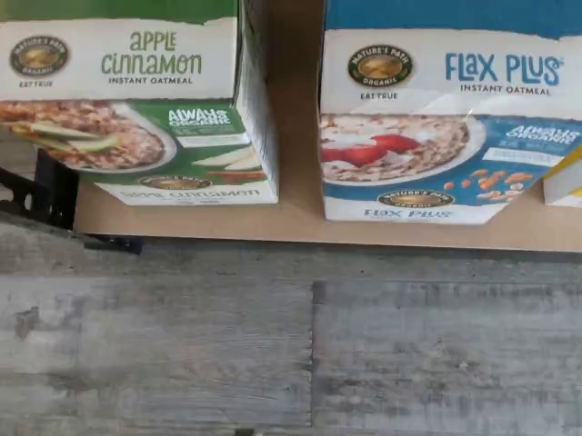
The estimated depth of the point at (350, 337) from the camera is fifty-one centimetres.
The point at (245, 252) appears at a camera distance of fifty-three centimetres.
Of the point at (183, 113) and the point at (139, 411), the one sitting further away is the point at (139, 411).
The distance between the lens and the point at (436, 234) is forty-four centimetres.
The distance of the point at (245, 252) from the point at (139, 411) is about eighteen centimetres.
